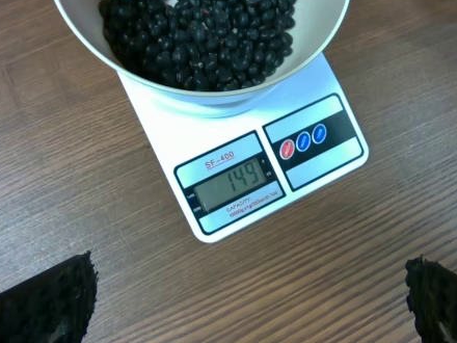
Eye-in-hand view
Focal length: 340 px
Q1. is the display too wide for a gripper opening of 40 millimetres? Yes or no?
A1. no

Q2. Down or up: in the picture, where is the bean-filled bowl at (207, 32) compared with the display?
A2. up

